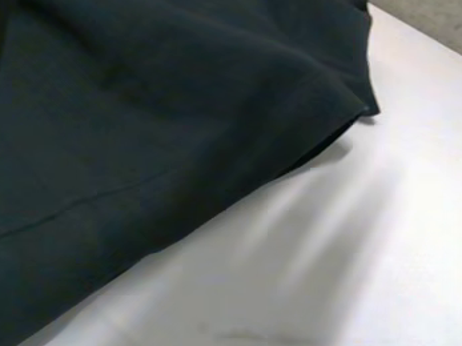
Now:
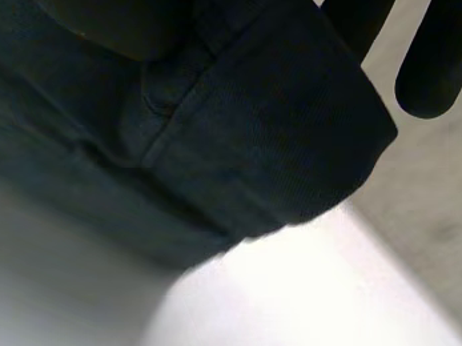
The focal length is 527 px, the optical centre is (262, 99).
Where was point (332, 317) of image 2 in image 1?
[404, 91]
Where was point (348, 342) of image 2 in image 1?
[427, 108]
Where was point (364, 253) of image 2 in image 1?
[408, 39]
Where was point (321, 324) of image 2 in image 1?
[397, 97]
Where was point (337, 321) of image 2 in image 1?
[410, 93]
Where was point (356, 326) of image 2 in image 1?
[428, 95]
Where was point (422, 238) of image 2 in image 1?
[460, 9]
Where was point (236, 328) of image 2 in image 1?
hidden
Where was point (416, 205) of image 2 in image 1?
out of view
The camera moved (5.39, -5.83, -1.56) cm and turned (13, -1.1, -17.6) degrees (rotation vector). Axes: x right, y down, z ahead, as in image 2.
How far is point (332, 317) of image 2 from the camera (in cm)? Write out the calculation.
Same point in image 1: (404, 91)
Lens distortion: small
Without the rotation = (404, 91) rotated by (-13, 1.1, 17.6) degrees = (396, 258)
Shift in x = 396 - 332 = 64 px
Pixels from centre = 396 - 262 = 134 px
Depth = (focal length * move right - pixels from centre * move ahead) / shift = (527 * 5.39 - 134 * (-1.56)) / 64 = (2840.53 - (-209.04)) / 64 = 3049.57 / 64 = 47.6 cm
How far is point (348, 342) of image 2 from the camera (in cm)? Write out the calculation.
Same point in image 1: (427, 108)
Lens distortion: small
Without the rotation = (427, 108) rotated by (-13, 1.1, 17.6) degrees = (415, 283)
Shift in x = 415 - 348 = 67 px
Pixels from centre = 415 - 262 = 153 px
Depth = (focal length * move right - pixels from centre * move ahead) / shift = (527 * 5.39 - 153 * (-1.56)) / 67 = (2840.53 - (-238.68)) / 67 = 3079.21 / 67 = 46.0 cm
